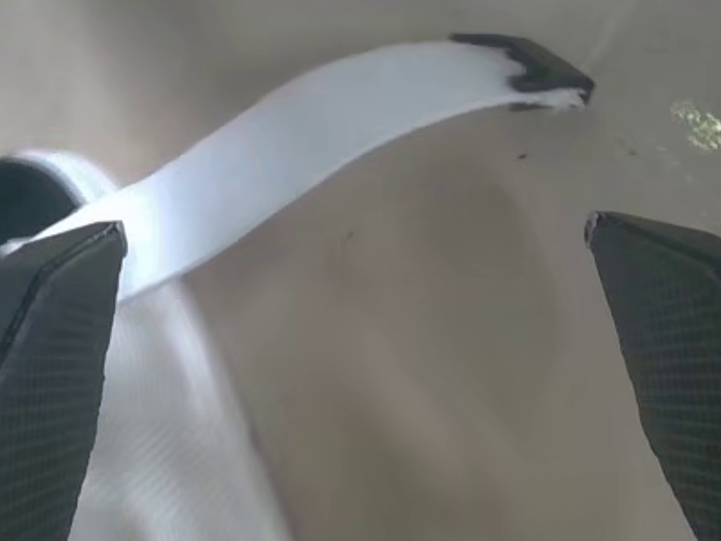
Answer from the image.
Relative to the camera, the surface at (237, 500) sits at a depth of 15.0cm.
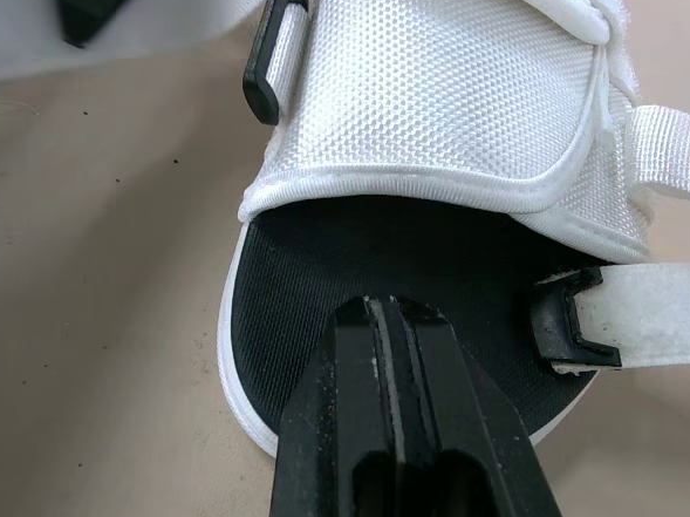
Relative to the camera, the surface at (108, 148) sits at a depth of 14.2cm.
